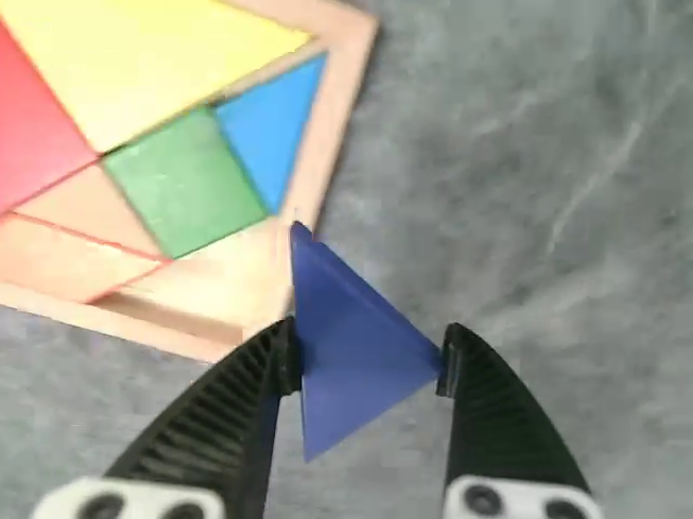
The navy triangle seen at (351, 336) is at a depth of 4.8 inches.
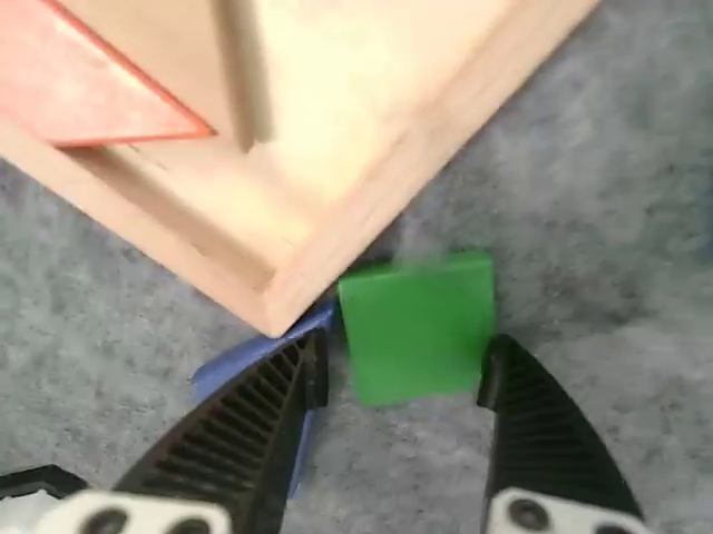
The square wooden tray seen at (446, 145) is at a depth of 4.1 inches.
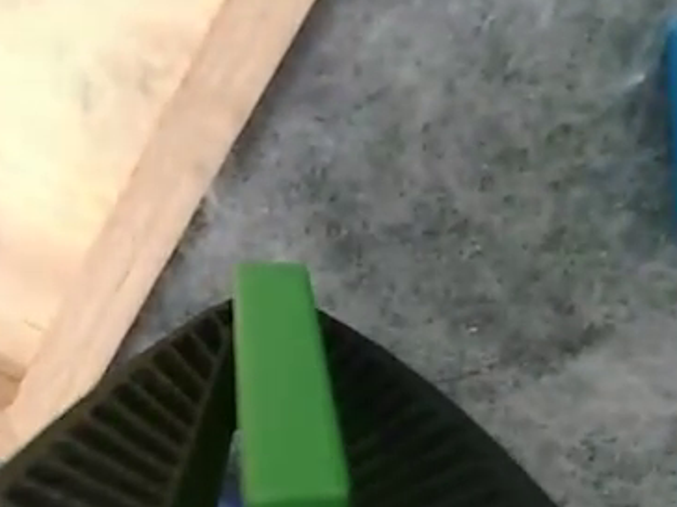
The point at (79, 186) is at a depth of 5.0 inches.
